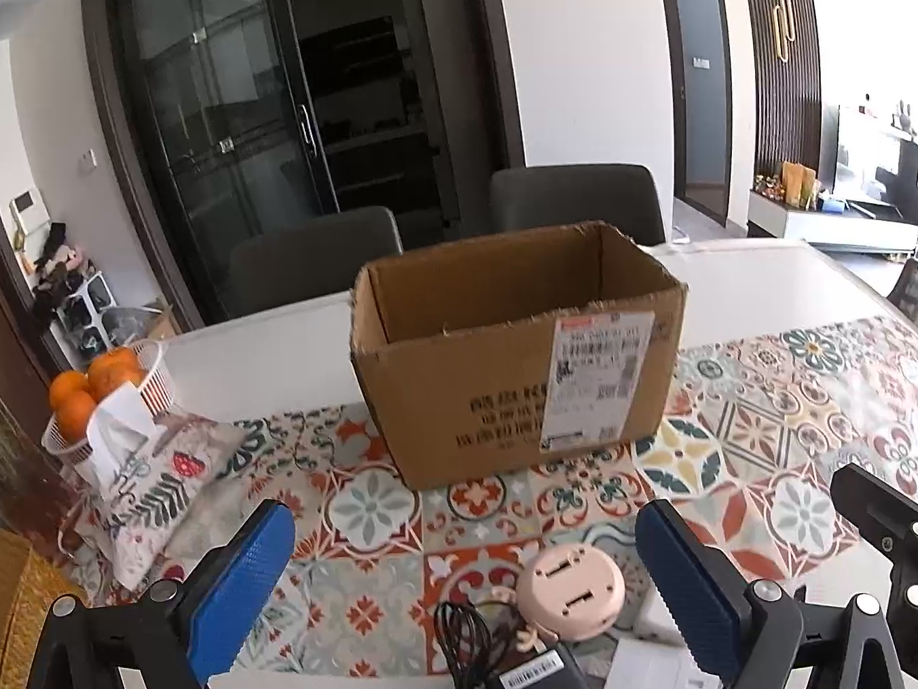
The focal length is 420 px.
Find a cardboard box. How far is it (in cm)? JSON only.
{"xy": [517, 358], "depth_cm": 27.1}
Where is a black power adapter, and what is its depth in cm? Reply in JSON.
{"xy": [538, 678], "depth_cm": 19.7}
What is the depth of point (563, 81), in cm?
111.4
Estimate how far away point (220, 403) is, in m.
0.504
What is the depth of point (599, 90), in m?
1.130
